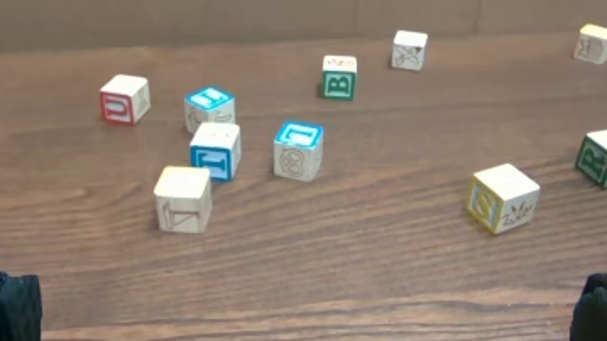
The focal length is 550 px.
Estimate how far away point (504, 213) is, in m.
0.344
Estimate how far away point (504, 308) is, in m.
0.296
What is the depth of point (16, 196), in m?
0.379
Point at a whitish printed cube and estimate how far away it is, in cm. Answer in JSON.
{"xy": [503, 200], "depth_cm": 34.0}
